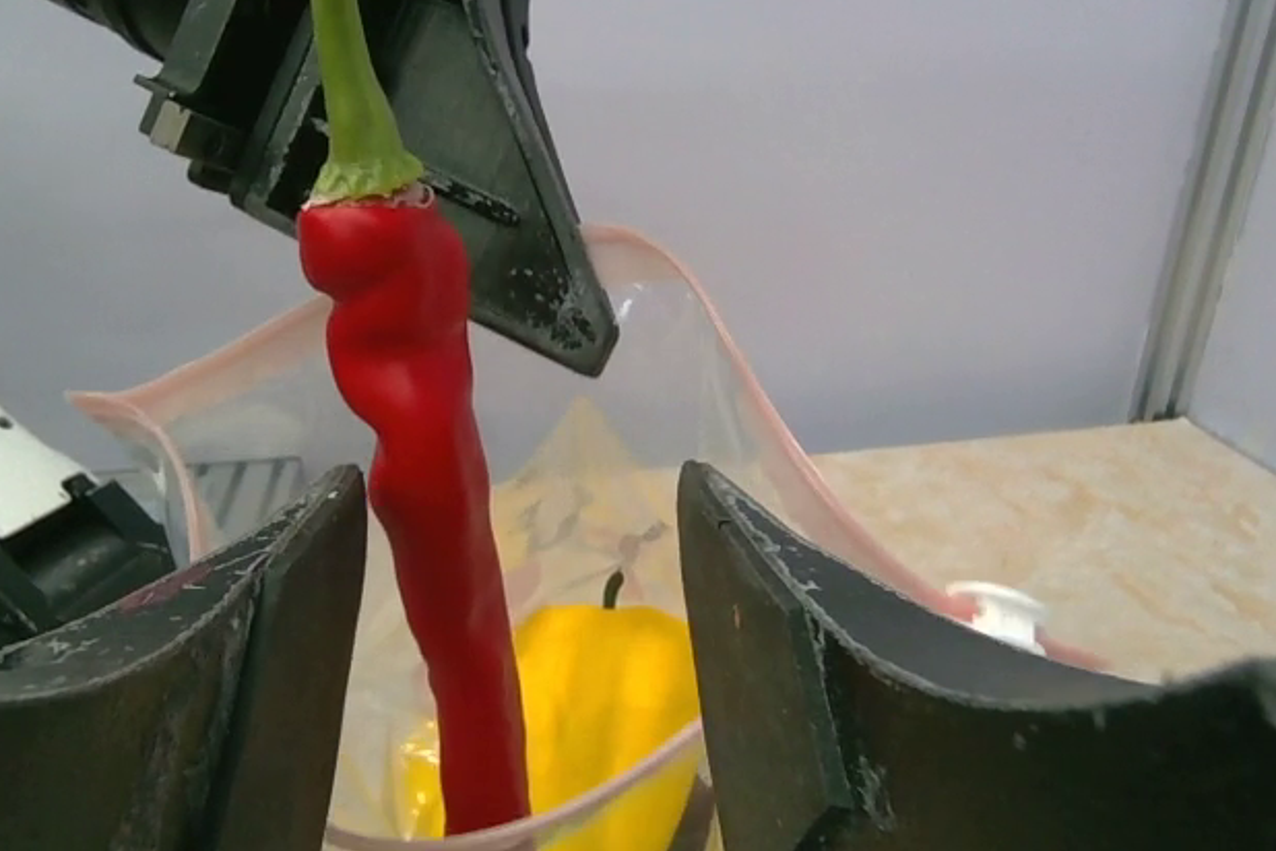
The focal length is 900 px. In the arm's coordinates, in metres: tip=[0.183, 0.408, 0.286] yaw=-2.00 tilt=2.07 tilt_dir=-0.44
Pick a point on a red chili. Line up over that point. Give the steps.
Red chili: pixel (422, 461)
Where the gripper would land: below the picture
Gap right in the picture ~ -0.015 m
Gap up in the picture ~ -0.012 m (measured in the arm's xy plane; from this camera angle, the point appears above the landing spot)
Picture right, in the arm's axes = (cos(yaw), sin(yaw)) = (cos(-2.00), sin(-2.00)) = (-0.416, -0.909)
Picture up, in the arm's axes = (-sin(yaw), cos(yaw)) = (0.909, -0.416)
Move = gap right * picture right + gap up * picture up = -0.015 * (-0.416, -0.909) + (-0.012) * (0.909, -0.416) = (-0.005, 0.019) m
Goal = tip + move = (0.183, 0.408) + (-0.005, 0.019) = (0.178, 0.427) m
Distance to move = sqrt((-0.005)**2 + 0.019**2) = 0.01965 m
Lined up before moving (within 0.02 m)? 0.01965 < 0.02, so yes
